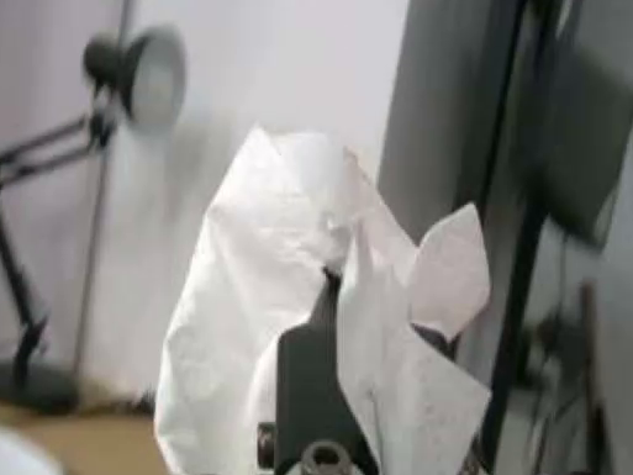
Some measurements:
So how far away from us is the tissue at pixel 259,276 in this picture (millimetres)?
134
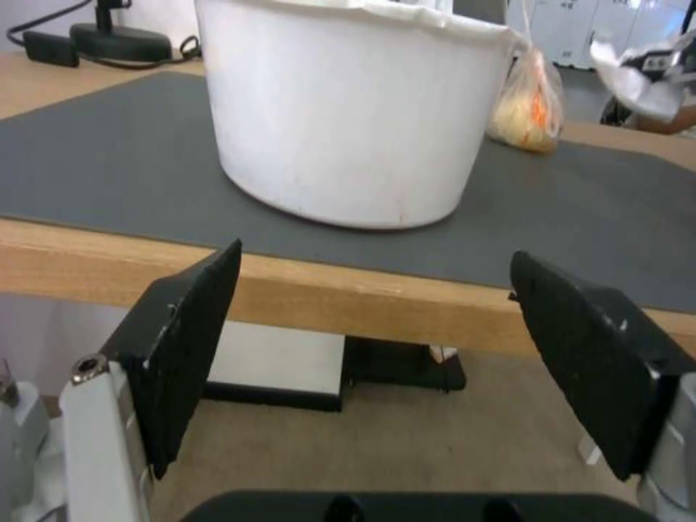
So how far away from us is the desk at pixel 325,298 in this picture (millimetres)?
177
